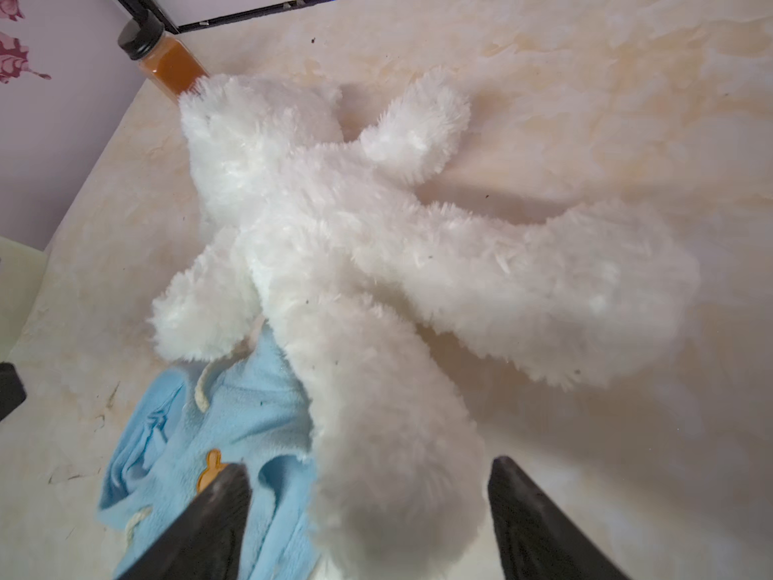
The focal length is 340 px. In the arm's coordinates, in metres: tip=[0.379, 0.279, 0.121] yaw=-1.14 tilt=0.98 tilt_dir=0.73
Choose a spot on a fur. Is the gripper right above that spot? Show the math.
Fur: at (566, 297)
Going straight down, the gripper lands at: (388, 474)
Error right in the image ≈ 0.066 m
Error up in the image ≈ 0.055 m
Image right, in the arm's axes = (cos(yaw), sin(yaw)) = (cos(-1.14), sin(-1.14)) = (0.418, -0.909)
Image up, in the arm's axes = (-sin(yaw), cos(yaw)) = (0.909, 0.418)
Move = error right × image right + error up × image up = 0.066 × (0.418, -0.909) + 0.055 × (0.909, 0.418) = (0.078, -0.037) m
New position = tip + move = (0.379, 0.279) + (0.078, -0.037) = (0.457, 0.242) m
Length of the move = √(0.078² + (-0.037)²) = 0.086 m
Lined up (within 0.02 m)? 0.086 ≥ 0.02, so no
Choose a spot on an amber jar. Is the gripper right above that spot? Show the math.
Amber jar: at (169, 65)
Going straight down, the gripper lands at: (388, 474)
Error right in the image ≈ -0.212 m
Error up in the image ≈ 0.325 m
Image right, in the arm's axes = (cos(yaw), sin(yaw)) = (cos(-1.14), sin(-1.14)) = (0.418, -0.909)
Image up, in the arm's axes = (-sin(yaw), cos(yaw)) = (0.909, 0.418)
Move = error right × image right + error up × image up = -0.212 × (0.418, -0.909) + 0.325 × (0.909, 0.418) = (0.207, 0.329) m
New position = tip + move = (0.379, 0.279) + (0.207, 0.329) = (0.586, 0.608) m
Length of the move = √(0.207² + 0.329²) = 0.389 m
Lined up (within 0.02 m)? 0.389 ≥ 0.02, so no
